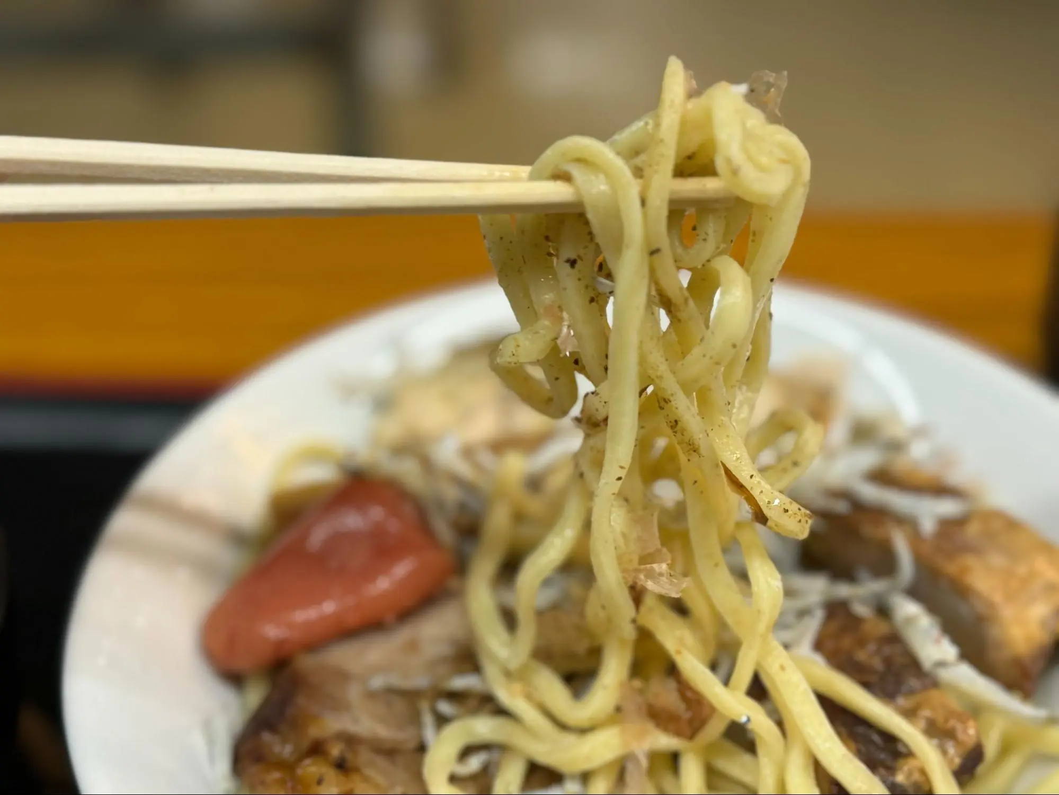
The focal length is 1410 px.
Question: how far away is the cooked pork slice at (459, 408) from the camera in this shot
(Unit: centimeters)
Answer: Somewhere near 37.1 cm.

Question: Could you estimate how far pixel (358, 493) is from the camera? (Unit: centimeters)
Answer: Looks like 32.4 cm.

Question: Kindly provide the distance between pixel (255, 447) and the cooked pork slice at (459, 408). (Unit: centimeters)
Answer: Around 5.6 cm.

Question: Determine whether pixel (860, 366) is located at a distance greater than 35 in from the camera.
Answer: no

